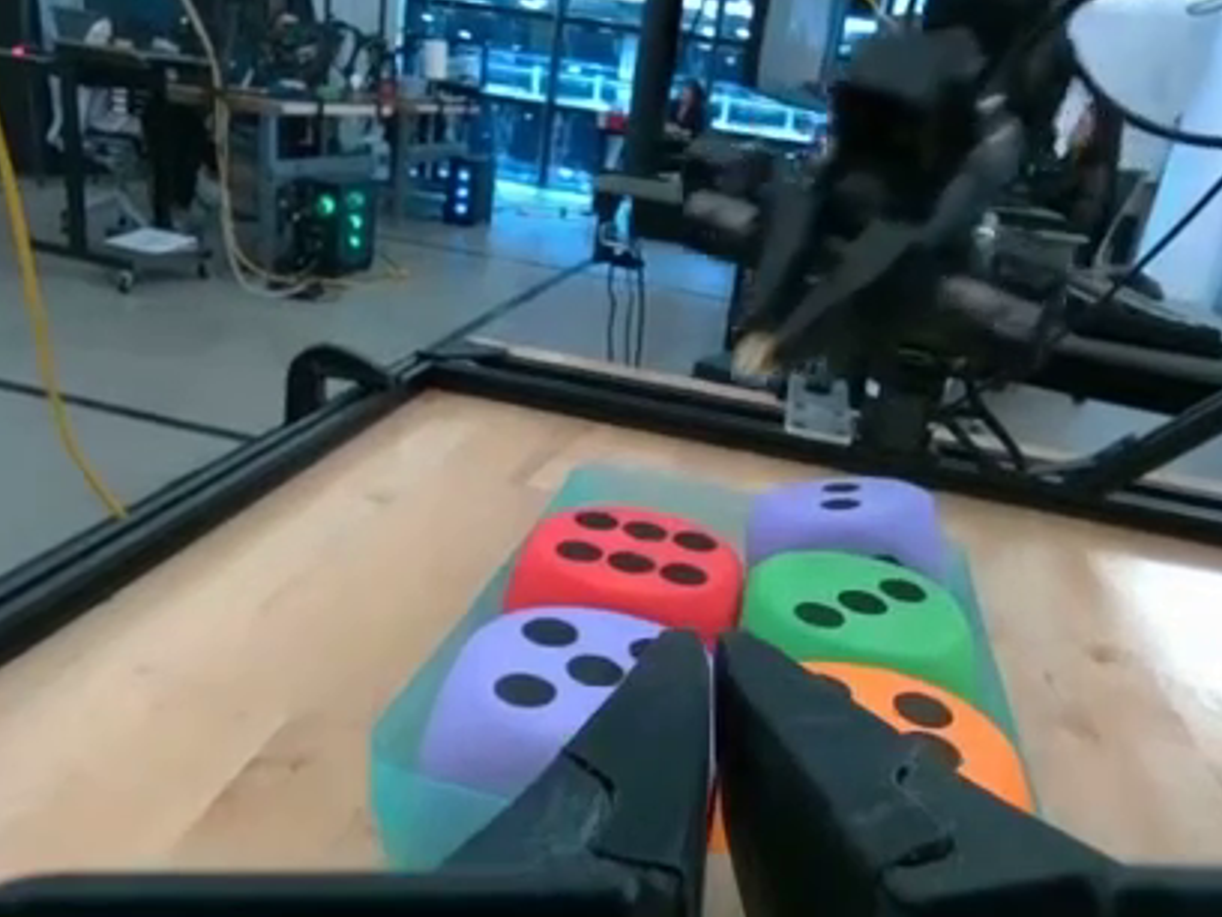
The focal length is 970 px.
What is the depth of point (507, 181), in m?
5.20
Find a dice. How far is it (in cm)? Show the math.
Location: (621, 558)
Edges: (521, 550), (740, 586)
Size in pixels = √((740 − 521)² + (586 − 550)²) = 222 px
True size ≈ 8.0 cm
Distance = focal length × true size ÷ size in pixels = 970 × 8.0 ÷ 222 = 35.0 cm
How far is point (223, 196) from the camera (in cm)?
416.5
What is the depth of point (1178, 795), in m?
0.41
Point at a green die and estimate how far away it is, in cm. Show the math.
Location: (840, 606)
Edges: (746, 587), (973, 643)
Size in pixels = √((973 − 746)² + (643 − 587)²) = 234 px
True size ≈ 7.7 cm
Distance = focal length × true size ÷ size in pixels = 970 × 7.7 ÷ 234 = 31.9 cm
